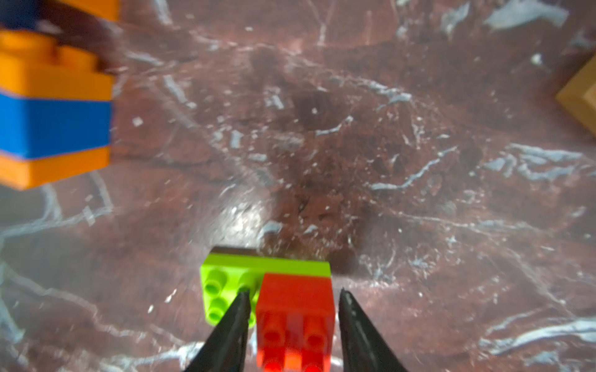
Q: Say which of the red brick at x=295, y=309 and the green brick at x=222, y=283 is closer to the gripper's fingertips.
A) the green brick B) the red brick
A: B
